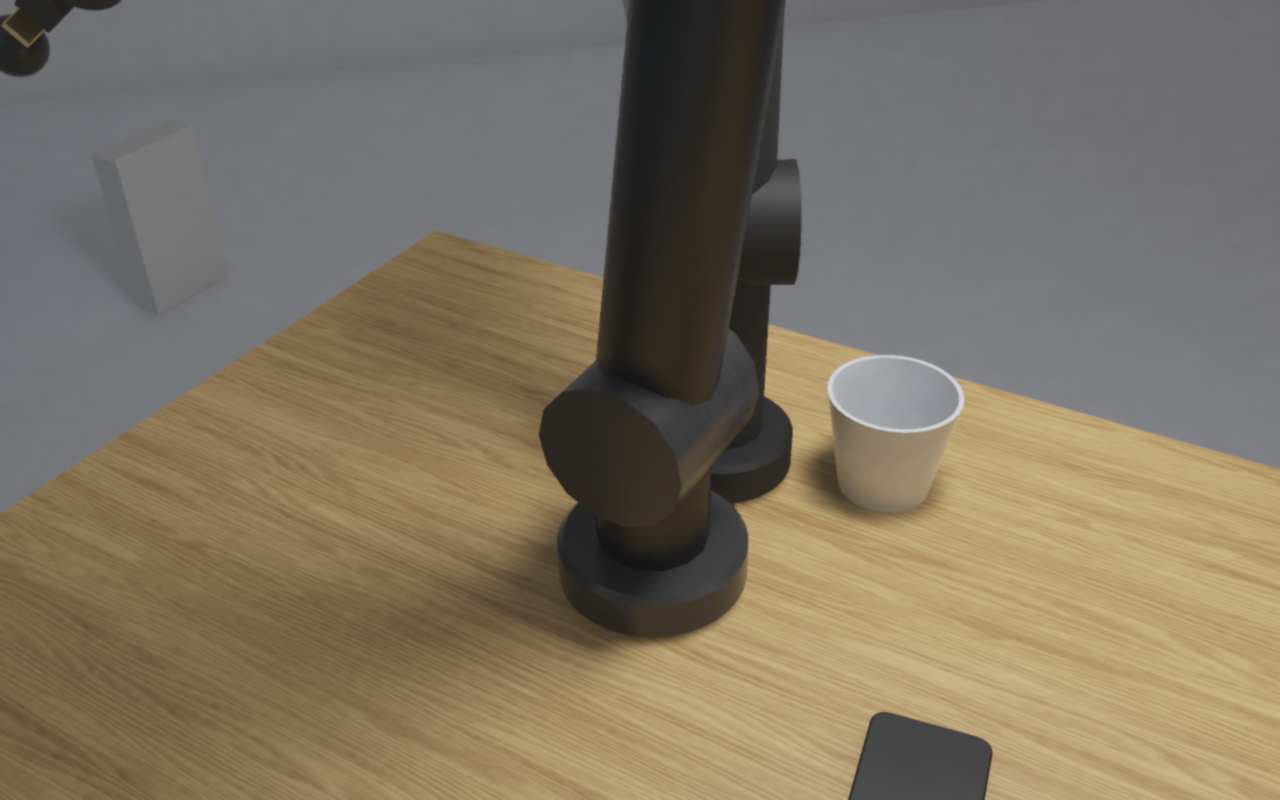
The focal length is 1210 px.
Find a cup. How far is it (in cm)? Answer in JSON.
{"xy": [888, 454], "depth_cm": 80.4}
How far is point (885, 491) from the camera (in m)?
0.830
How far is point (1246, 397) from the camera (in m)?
2.204
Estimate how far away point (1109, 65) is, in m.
3.601
